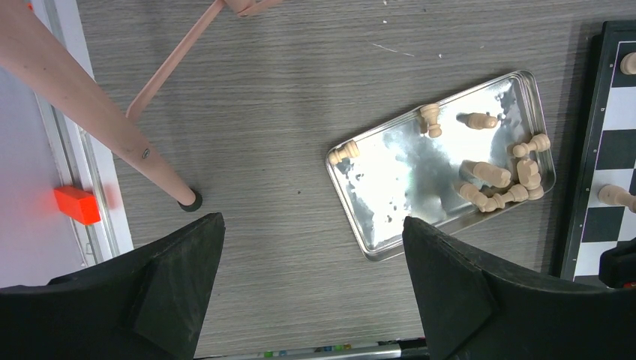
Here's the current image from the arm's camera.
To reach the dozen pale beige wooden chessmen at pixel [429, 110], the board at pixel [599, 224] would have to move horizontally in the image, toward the left.
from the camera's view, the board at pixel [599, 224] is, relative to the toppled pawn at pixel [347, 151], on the right.
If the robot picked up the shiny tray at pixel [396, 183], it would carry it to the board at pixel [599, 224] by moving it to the right in the frame.
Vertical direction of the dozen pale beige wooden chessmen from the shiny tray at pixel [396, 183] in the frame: up
